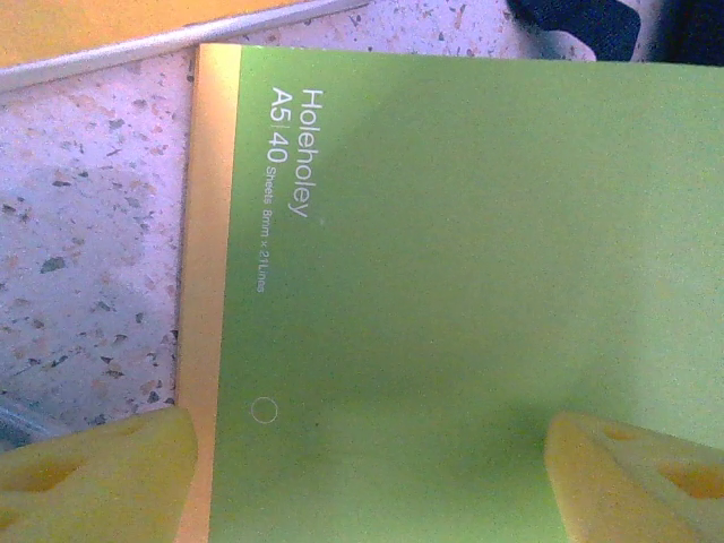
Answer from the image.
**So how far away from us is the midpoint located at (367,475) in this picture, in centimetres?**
9.8 cm

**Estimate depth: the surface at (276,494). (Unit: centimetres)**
9.9 cm

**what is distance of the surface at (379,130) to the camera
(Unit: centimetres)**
9.7 cm

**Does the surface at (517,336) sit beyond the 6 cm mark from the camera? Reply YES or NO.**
YES

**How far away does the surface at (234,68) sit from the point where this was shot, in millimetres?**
96 mm

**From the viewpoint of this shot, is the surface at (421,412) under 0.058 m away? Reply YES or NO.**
NO

